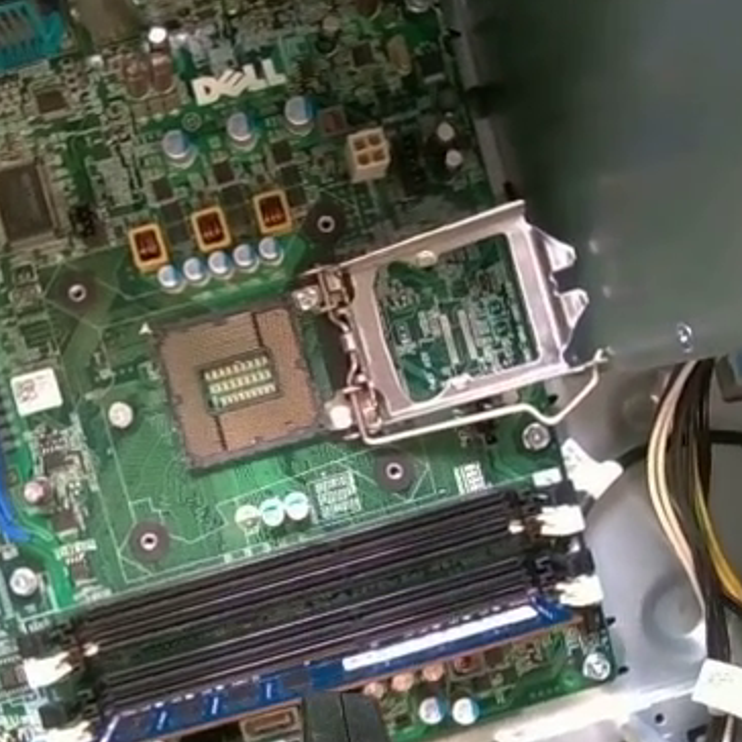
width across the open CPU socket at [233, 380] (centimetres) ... 4.0
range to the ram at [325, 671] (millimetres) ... 220
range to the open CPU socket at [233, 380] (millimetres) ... 236
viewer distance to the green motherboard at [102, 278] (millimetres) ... 234
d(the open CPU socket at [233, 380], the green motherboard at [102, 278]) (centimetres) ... 4.8
